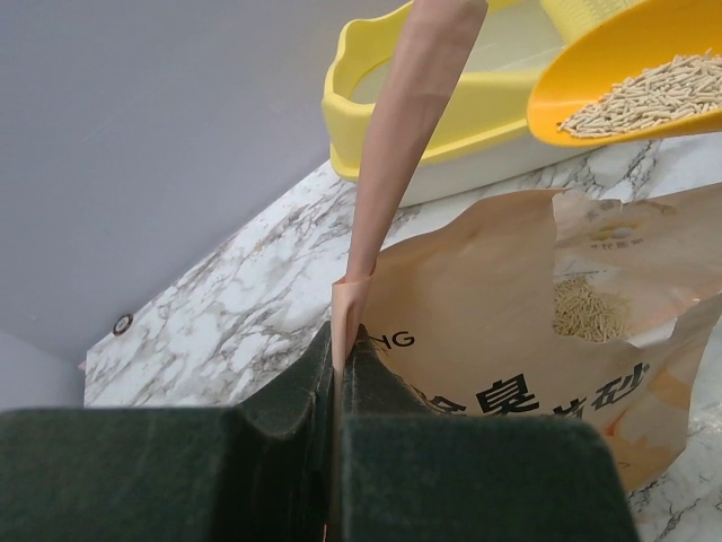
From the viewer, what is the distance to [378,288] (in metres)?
0.131

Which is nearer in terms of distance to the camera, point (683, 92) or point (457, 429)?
point (457, 429)

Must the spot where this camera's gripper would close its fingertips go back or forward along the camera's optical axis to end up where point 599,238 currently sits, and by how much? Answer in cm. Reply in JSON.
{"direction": "forward", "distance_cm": 3.9}

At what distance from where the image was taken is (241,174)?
2.266 ft

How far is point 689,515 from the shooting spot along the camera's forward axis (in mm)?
266

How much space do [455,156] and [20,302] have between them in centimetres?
65.1

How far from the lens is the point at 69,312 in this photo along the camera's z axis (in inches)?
27.02

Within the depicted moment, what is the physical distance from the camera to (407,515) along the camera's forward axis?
0.030 m

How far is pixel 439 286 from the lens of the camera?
0.442ft

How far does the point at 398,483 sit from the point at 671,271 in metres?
0.199

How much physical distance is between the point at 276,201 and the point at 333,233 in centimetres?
17.1

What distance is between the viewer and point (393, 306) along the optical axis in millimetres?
135

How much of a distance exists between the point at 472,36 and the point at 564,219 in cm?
11.9

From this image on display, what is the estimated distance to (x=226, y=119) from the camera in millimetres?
636

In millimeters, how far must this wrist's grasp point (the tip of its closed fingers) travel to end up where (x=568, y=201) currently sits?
110

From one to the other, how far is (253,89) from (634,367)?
61.2 centimetres

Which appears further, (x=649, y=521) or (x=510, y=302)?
(x=649, y=521)

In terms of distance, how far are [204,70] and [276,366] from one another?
406mm

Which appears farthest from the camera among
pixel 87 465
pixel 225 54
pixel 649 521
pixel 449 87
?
pixel 225 54

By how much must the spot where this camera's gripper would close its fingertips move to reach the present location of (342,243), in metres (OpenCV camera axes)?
(-0.022, -0.062, 0.431)

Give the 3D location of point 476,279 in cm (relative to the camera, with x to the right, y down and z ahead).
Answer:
(3.4, 0.1, 13.5)

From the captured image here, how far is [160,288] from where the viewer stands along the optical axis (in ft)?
2.397

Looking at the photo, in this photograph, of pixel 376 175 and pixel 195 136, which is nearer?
pixel 376 175

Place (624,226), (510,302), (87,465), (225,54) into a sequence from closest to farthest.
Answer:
(87,465) → (510,302) → (624,226) → (225,54)

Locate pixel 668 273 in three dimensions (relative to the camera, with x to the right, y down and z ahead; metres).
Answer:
(0.128, -0.001, 0.184)

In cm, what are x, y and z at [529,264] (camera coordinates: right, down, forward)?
(5.0, -0.4, 13.4)

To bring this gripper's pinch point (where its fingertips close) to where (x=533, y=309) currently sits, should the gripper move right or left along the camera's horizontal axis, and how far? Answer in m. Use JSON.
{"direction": "right", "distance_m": 0.061}
